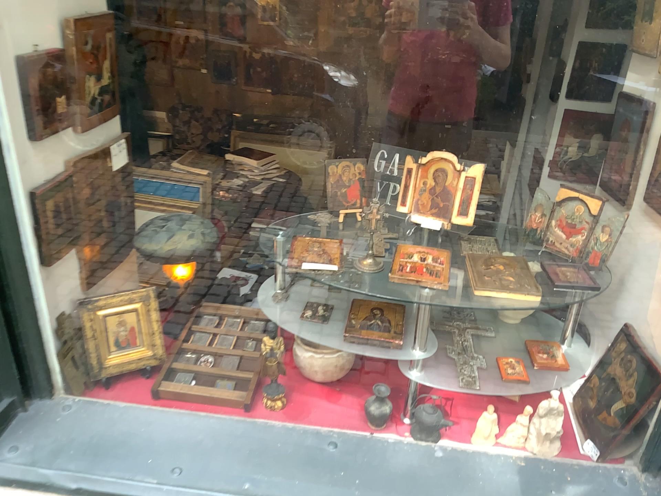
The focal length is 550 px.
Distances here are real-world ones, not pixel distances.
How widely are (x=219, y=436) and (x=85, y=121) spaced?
2.75 feet

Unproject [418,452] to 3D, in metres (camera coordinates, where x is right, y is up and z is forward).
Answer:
(0.22, -0.48, 1.30)

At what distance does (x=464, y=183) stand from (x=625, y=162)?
304mm

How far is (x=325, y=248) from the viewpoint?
139 centimetres

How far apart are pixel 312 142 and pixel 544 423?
2.95 feet

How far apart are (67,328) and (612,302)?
146cm

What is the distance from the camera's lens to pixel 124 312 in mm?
1494

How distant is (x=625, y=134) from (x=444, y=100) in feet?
1.16

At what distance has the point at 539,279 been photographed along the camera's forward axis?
1.27m

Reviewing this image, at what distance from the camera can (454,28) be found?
3.08 feet

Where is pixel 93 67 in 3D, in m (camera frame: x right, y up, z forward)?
(-0.57, 0.44, 1.34)

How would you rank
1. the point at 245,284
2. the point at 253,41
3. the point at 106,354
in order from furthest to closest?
the point at 245,284, the point at 106,354, the point at 253,41

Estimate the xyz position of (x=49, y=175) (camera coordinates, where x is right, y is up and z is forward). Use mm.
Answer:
(-641, 169, 1278)

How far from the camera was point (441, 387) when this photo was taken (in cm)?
141

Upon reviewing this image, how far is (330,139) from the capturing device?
104 centimetres

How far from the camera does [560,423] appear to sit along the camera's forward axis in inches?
53.1

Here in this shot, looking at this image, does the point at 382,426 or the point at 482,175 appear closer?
the point at 482,175

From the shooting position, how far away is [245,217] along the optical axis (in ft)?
3.76

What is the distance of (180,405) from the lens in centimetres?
140

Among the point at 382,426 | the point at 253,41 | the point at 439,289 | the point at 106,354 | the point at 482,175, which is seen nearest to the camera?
the point at 253,41

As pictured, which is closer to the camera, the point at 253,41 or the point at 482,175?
the point at 253,41

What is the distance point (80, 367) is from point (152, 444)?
321 millimetres

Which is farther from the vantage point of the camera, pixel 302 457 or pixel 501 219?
pixel 302 457
